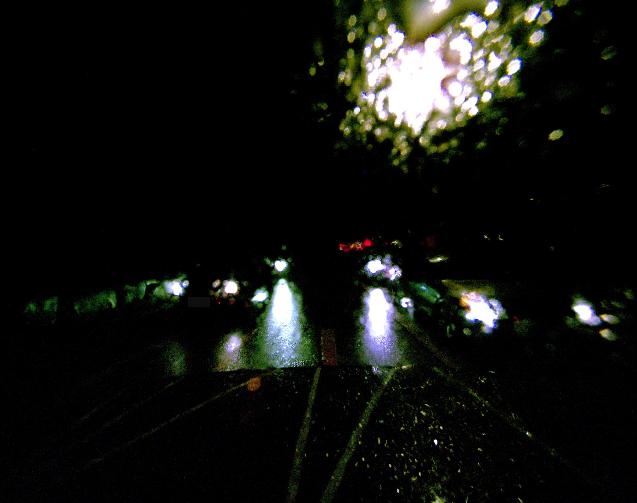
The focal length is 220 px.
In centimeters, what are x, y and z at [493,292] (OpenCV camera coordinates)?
(295, 66, 380)

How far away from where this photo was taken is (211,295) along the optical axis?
5.26 m

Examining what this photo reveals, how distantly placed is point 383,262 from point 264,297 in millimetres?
5651

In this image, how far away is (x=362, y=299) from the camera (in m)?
7.77

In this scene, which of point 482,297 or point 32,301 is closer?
point 482,297

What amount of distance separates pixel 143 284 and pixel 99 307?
1.62 metres

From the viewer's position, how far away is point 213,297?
531 cm

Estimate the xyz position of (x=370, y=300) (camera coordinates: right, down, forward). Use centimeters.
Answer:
(169, 156, 749)

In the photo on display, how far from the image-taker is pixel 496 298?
359 cm

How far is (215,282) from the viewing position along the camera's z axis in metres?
5.46

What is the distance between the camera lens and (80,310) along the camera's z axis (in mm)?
5336

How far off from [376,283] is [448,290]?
7.12 m

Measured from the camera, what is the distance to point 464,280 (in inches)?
201

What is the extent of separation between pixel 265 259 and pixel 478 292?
22.0 feet

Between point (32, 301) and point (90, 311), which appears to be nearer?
point (32, 301)

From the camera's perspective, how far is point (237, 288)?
5.60 meters

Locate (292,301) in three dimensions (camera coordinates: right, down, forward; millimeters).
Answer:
(-932, 1640, 7690)

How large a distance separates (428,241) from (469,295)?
30753mm

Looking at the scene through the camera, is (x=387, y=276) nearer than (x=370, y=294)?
No

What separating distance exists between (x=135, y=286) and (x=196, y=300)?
11.0ft

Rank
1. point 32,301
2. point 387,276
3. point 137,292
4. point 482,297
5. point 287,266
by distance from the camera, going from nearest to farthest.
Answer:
point 482,297
point 32,301
point 137,292
point 387,276
point 287,266

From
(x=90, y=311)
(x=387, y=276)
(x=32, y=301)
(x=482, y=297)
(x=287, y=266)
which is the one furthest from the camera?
(x=287, y=266)

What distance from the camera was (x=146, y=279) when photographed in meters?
7.56
